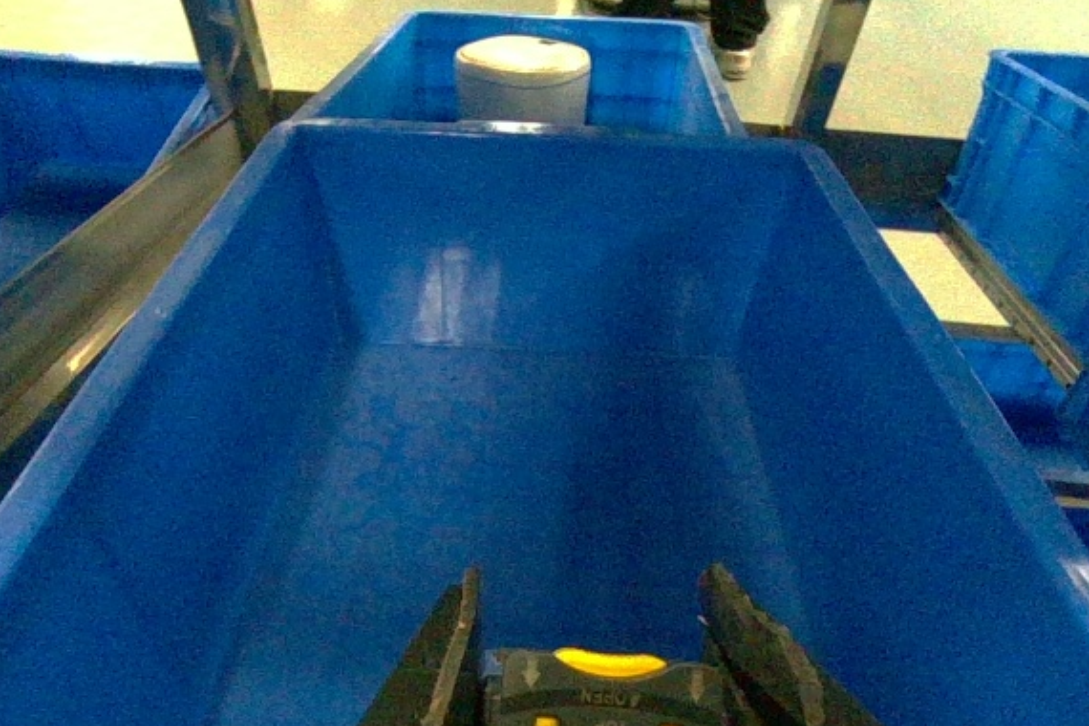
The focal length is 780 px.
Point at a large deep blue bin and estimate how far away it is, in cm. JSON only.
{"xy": [140, 405], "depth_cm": 30.8}
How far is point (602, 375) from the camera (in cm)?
58.5
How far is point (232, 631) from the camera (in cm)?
40.7
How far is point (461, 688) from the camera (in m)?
0.08
